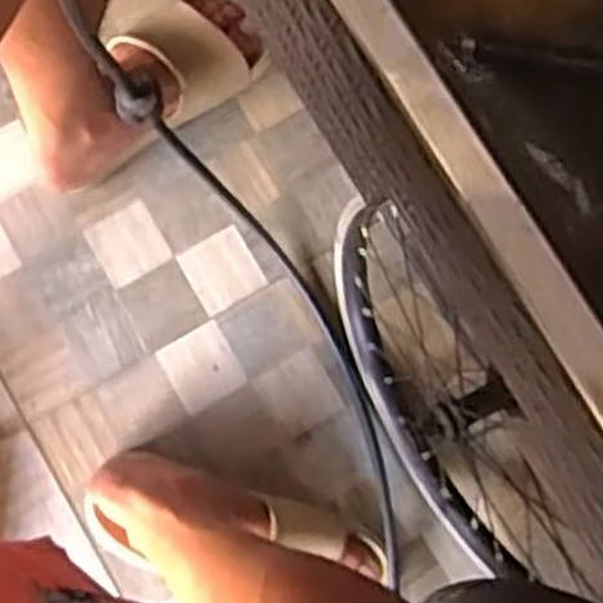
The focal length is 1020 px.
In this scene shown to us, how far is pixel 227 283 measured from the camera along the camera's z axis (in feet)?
3.284

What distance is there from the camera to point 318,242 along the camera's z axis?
1.018 metres

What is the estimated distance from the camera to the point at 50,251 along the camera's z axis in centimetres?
98.2

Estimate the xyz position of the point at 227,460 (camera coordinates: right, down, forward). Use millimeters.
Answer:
(-69, 144, 953)

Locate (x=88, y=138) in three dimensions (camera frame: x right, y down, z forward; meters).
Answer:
(-0.186, -0.143, 0.876)

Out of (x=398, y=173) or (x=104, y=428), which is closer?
(x=398, y=173)

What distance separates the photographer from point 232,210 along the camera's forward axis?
1007 mm

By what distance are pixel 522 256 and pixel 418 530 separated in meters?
0.763

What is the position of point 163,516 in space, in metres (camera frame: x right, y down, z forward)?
(-0.108, 0.166, 0.801)

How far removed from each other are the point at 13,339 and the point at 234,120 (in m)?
0.308

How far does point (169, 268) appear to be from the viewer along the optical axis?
0.998 m

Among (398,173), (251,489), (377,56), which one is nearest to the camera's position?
(377,56)

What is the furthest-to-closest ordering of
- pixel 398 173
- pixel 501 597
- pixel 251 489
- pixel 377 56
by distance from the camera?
pixel 251 489, pixel 501 597, pixel 398 173, pixel 377 56

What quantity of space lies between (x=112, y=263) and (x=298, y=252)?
0.604ft

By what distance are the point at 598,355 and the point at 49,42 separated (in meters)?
0.526

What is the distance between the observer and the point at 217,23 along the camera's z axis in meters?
0.985

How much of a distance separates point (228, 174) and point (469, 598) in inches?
17.85

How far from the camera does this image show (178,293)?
99.6 cm

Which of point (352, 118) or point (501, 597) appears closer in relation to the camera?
point (352, 118)

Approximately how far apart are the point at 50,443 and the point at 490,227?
77.9cm

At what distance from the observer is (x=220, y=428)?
0.974 m

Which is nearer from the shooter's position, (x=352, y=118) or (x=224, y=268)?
(x=352, y=118)

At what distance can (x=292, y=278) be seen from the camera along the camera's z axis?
39.80 inches
